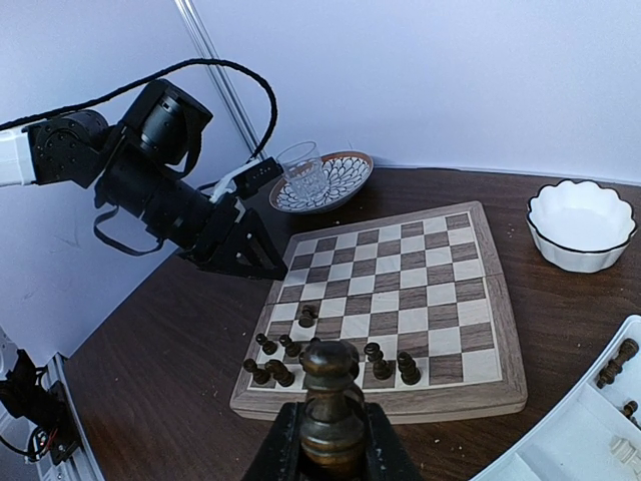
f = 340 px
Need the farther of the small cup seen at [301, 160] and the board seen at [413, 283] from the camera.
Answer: The small cup
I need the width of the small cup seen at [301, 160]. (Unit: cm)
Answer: 7.1 cm
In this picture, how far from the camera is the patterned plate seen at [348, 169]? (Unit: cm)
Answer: 66.5 cm
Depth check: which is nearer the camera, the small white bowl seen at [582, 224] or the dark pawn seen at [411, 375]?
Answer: The dark pawn
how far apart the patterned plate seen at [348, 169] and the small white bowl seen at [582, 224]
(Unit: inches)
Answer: 17.4 in
